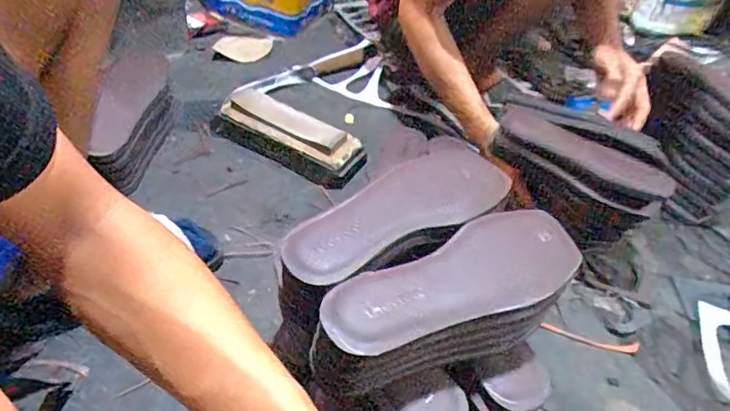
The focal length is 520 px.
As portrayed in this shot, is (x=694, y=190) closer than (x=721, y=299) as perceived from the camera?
No

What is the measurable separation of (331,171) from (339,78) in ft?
1.08

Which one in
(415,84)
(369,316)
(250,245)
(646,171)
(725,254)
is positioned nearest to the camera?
(369,316)

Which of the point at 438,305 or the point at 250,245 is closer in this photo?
the point at 438,305

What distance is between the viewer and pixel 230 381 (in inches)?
12.43

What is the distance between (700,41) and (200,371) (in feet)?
4.47

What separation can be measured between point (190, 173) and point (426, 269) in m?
0.53

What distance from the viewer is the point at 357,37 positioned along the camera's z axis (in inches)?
49.33

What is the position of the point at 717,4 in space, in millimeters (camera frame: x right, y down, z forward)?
(810, -463, 1203)

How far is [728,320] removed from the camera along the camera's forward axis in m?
0.71

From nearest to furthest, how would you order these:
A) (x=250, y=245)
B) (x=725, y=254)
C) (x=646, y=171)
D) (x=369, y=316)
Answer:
(x=369, y=316)
(x=646, y=171)
(x=250, y=245)
(x=725, y=254)

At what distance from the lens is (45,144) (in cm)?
29.6

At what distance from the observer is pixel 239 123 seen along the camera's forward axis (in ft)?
2.91

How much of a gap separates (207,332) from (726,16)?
1381 millimetres

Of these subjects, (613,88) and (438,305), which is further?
(613,88)

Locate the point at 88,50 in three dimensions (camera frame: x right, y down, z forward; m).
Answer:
(-0.270, -0.151, 0.511)

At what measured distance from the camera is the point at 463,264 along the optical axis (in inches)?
17.50

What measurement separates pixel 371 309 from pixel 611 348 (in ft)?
1.50

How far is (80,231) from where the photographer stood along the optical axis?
12.44 inches

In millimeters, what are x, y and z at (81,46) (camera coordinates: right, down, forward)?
(-271, -153, 502)

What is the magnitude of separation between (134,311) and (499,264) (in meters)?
0.28

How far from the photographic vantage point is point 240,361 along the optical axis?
1.048 ft

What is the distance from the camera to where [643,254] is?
85.0 cm
